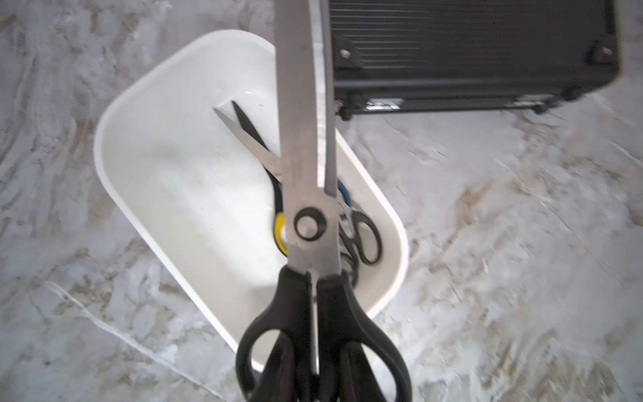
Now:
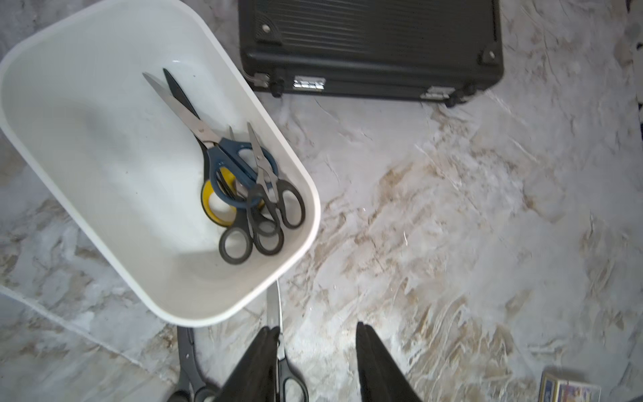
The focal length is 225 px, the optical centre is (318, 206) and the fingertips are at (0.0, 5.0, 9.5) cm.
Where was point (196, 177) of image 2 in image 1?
[266, 209]
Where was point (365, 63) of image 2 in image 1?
[451, 79]
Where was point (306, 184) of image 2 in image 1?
[387, 216]
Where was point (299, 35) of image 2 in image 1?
[379, 55]
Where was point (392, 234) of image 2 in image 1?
[470, 261]
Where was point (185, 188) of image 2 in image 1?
[255, 220]
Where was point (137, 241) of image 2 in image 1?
[216, 280]
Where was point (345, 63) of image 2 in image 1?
[429, 81]
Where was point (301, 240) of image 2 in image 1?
[385, 281]
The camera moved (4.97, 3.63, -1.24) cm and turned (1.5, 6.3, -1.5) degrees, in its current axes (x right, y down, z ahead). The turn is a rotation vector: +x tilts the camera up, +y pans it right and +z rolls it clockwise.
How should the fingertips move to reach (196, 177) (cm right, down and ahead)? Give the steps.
Same point in image 1: (266, 209)
Lens distortion: small
Without the rotation = (266, 209) rotated by (-1.5, -6.3, 1.5) degrees = (239, 213)
Disparity in x = 239 − 196 = 43 px
Pixels from centre = 239 − 318 = -79 px
Depth = (focal length × move right − pixels from centre × move ahead) / disparity = (225 × 4.97 − (-79) × (-1.24)) / 43 = (1118.25 − 97.96) / 43 = 1020.29 / 43 = 23.7 cm
Right of the camera ≈ -12.8 cm
Down from the camera ≈ -2.9 cm
From the fingertips = (right, down, depth) − fingertips = (-12.8, -2.9, 23.7) − (0.0, 5.0, 9.5) = (-12.8, -7.9, 14.2) cm
If I closed now, would that point be between the fingertips? no
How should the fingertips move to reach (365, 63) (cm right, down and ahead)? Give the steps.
Same point in image 1: (451, 79)
Lens distortion: small
Without the rotation = (451, 79) rotated by (-1.5, -6.3, 1.5) degrees = (421, 96)
Disparity in x = 421 − 365 = 56 px
Pixels from centre = 421 − 318 = 103 px
Depth = (focal length × move right − pixels from centre × move ahead) / disparity = (225 × 4.97 − 103 × (-1.24)) / 56 = (1118.25 − (-127.72)) / 56 = 1245.97 / 56 = 22.2 cm
Right of the camera ≈ 4.6 cm
Down from the camera ≈ -13.1 cm
From the fingertips = (right, down, depth) − fingertips = (4.6, -13.1, 22.2) − (0.0, 5.0, 9.5) = (4.6, -18.1, 12.7) cm
If I closed now, would that point be between the fingertips? no
